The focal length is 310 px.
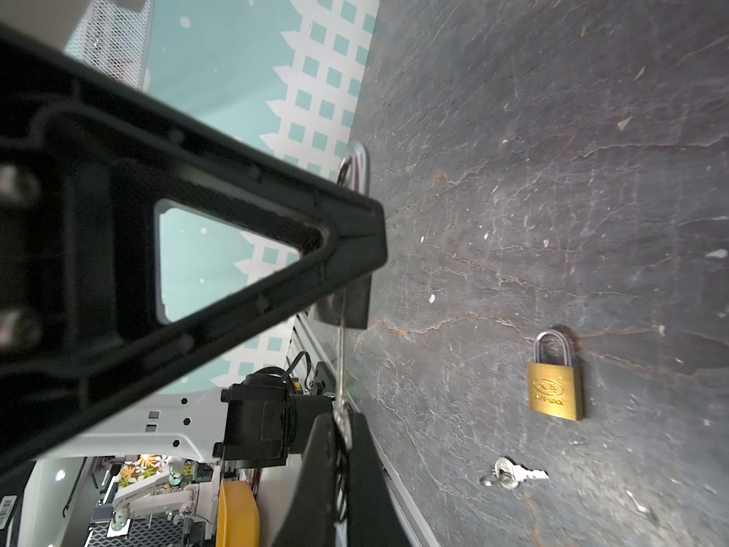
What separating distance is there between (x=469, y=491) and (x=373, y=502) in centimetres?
19.4

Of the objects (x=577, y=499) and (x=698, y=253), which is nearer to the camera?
(x=698, y=253)

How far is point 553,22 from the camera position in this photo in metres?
0.217

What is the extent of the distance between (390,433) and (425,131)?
29.7cm

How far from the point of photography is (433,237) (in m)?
0.298

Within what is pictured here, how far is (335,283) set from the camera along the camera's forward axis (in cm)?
7.0

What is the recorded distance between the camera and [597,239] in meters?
0.174

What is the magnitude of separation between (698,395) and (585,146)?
0.415 feet

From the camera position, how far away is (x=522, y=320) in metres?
0.205

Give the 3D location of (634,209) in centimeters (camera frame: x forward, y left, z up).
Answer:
(16.1, -13.3, 3.0)

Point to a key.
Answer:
(343, 365)

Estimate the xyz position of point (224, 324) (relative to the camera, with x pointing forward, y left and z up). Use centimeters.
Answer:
(5.9, 2.8, -0.9)

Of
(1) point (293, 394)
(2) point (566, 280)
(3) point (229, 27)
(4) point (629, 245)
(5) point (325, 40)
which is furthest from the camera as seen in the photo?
(5) point (325, 40)

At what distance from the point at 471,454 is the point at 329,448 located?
182 millimetres

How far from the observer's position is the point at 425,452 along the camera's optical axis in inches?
10.25

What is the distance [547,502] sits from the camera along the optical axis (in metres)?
0.176

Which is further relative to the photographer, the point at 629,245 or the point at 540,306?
the point at 540,306

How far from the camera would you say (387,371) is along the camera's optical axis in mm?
329
